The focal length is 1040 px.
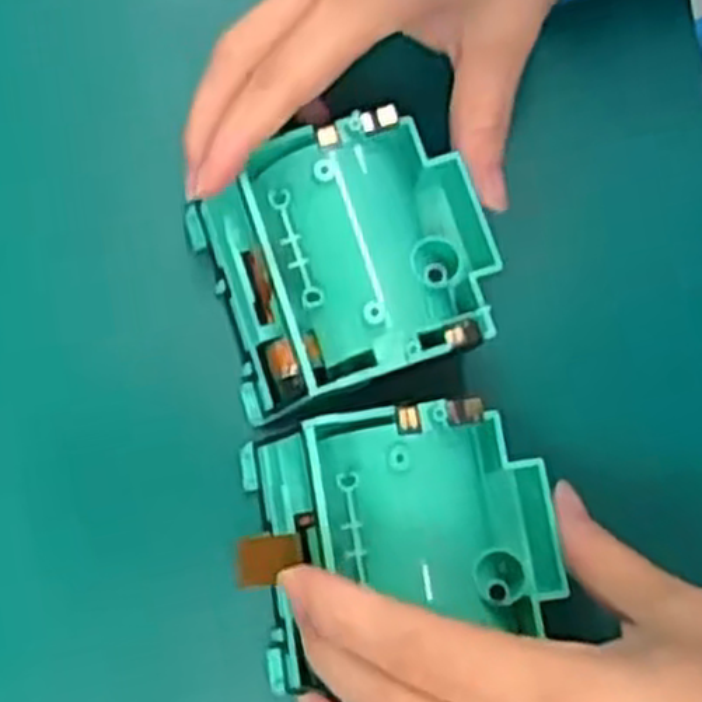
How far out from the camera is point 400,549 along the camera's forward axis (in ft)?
0.927

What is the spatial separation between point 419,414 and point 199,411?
1.953ft

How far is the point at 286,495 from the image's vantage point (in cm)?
29.5

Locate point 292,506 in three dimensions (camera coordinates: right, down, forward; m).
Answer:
(-0.017, 0.044, 0.295)

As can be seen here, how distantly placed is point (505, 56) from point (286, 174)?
6.9cm

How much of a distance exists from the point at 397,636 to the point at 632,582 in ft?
0.222

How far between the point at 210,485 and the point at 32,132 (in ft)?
1.034

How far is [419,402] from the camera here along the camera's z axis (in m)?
0.287

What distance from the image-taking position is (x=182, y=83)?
0.838 meters

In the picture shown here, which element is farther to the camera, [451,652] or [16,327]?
[16,327]

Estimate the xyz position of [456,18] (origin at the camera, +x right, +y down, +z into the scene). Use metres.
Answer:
(0.029, -0.091, 0.283)

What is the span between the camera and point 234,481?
2.764ft

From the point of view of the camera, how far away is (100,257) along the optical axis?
840mm

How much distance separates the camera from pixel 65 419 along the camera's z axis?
2.734 feet

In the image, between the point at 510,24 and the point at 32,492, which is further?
the point at 32,492

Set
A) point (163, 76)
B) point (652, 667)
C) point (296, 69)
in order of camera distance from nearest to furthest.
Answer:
1. point (652, 667)
2. point (296, 69)
3. point (163, 76)

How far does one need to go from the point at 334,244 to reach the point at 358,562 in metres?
0.087

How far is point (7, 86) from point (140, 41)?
10.9 cm

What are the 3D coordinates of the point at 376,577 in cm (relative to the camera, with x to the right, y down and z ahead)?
(0.6, 6.0, 27.8)

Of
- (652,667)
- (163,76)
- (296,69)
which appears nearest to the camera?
(652,667)

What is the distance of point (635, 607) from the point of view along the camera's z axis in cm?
26.2

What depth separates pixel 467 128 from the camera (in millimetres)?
298

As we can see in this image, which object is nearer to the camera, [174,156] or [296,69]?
[296,69]
